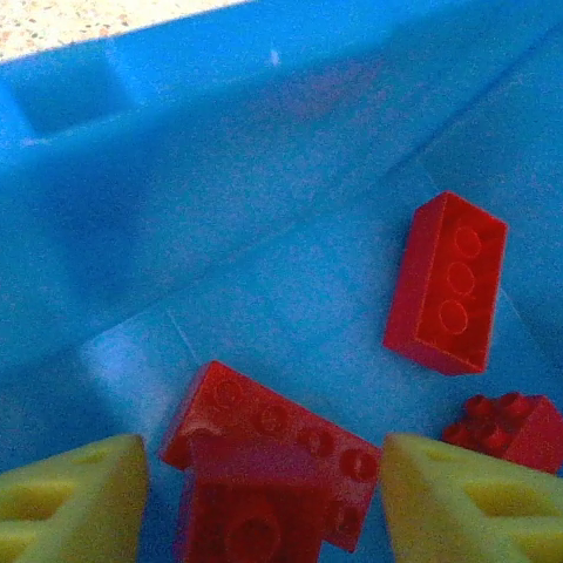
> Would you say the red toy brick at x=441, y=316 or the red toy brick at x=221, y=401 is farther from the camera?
red toy brick at x=441, y=316
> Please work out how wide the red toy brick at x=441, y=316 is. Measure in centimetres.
3.6
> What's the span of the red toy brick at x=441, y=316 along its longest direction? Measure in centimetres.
6.7
